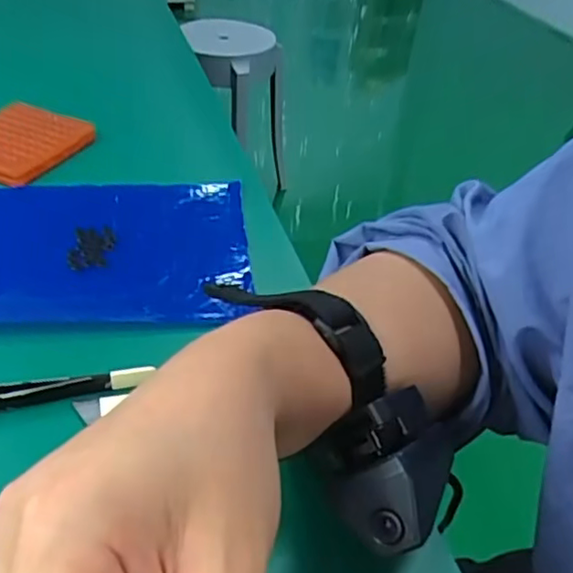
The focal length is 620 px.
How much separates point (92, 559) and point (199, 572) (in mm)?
25

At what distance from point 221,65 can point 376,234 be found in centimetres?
118.1

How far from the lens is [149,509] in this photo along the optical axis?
13.8cm

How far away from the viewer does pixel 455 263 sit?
310 millimetres

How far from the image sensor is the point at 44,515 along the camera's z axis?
0.130 m

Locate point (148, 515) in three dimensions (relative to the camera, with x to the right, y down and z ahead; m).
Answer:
(-0.031, 0.052, 0.138)

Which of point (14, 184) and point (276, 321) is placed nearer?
point (276, 321)

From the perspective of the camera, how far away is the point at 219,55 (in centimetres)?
140.8

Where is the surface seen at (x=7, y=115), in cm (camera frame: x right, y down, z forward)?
(-22.2, -13.6, 48.2)

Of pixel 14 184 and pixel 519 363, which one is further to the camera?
pixel 14 184

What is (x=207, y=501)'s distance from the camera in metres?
0.147

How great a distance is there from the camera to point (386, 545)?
203mm

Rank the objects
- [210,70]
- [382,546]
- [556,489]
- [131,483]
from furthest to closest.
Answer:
[210,70], [556,489], [382,546], [131,483]

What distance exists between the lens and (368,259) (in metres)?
0.316

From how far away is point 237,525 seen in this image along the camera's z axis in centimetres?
14.8

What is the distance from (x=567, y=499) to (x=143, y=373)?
19.5 centimetres

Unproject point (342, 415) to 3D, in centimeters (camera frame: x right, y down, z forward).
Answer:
(2.0, 4.7, 22.7)

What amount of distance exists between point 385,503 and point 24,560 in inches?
4.70

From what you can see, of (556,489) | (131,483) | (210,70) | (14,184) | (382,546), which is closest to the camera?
(131,483)

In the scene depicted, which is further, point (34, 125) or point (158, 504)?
point (34, 125)

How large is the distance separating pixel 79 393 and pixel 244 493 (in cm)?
15.9

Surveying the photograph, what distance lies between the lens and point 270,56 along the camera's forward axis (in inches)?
56.94
